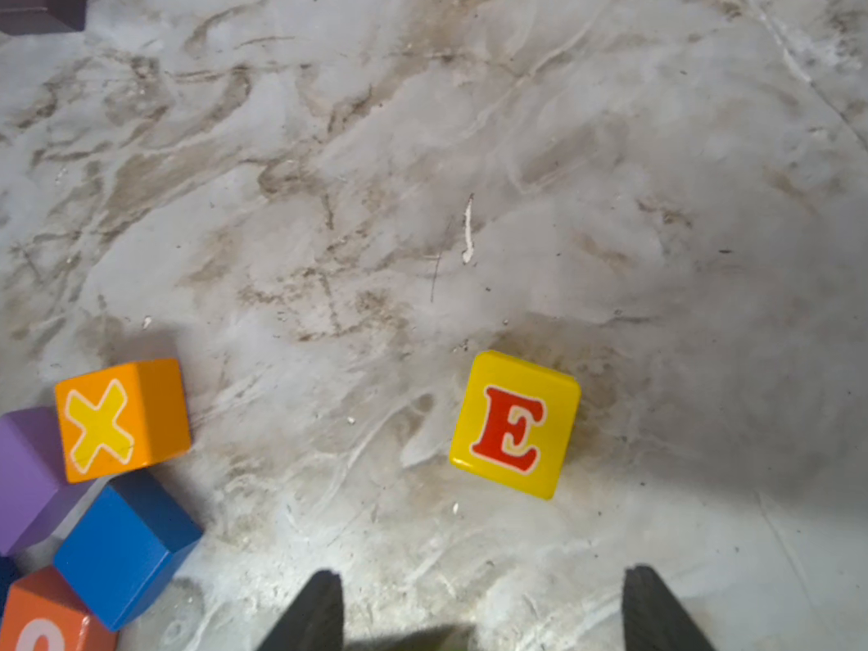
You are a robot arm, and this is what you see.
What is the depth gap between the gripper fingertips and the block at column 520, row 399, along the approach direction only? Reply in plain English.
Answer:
Looking down the gripper's axis, the fingertips are behind the block at column 520, row 399 by 2.0 inches.
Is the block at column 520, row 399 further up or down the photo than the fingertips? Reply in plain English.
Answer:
The block at column 520, row 399 is further up in the photo.
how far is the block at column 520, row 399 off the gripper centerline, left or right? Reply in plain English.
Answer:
To line the gripper up with the block at column 520, row 399, it needs to move 0.3 inches to the right.
